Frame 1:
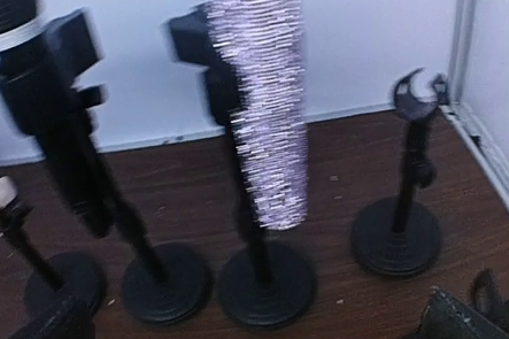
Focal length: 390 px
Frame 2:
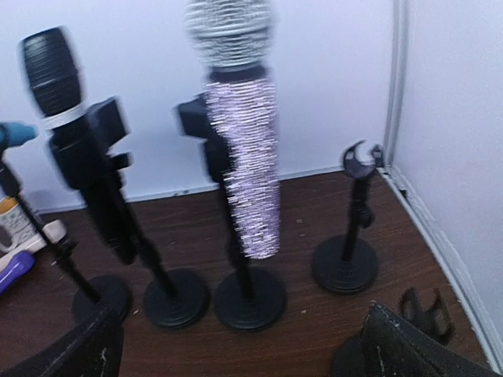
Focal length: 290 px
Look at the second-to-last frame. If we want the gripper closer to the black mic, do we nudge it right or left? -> left
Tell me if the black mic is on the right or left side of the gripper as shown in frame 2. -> left
